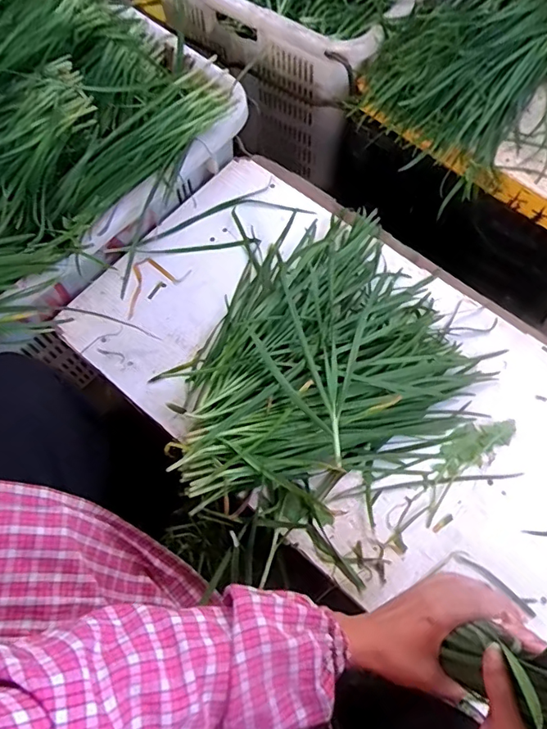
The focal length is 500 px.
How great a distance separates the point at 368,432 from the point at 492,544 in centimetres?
17.5

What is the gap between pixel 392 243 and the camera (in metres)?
0.68

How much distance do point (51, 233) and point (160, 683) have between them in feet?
1.63

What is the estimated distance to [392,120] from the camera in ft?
2.41

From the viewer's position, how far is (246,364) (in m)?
0.57

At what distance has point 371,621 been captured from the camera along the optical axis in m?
0.40

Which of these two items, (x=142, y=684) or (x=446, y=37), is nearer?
(x=142, y=684)

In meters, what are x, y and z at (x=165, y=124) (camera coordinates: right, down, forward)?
(-0.136, -0.302, 0.633)

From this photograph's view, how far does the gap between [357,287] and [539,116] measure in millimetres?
401

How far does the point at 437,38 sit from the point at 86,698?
0.89 m

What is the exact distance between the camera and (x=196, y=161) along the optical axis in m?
0.66

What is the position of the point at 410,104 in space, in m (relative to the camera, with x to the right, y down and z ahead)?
(0.198, -0.376, 0.726)

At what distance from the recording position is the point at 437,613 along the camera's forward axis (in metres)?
0.39

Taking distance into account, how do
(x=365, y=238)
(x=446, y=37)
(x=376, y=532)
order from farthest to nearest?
(x=446, y=37) → (x=365, y=238) → (x=376, y=532)

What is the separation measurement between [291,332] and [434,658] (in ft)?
1.15

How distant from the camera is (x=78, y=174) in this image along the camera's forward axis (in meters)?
0.62

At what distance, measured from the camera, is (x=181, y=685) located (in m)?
0.33

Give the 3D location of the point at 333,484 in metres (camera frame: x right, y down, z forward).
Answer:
(0.067, 0.133, 0.556)

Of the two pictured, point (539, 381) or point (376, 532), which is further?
point (539, 381)

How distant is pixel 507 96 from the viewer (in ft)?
2.36

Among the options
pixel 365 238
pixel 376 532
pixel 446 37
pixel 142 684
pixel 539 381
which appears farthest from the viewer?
pixel 446 37

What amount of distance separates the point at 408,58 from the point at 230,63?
307 millimetres
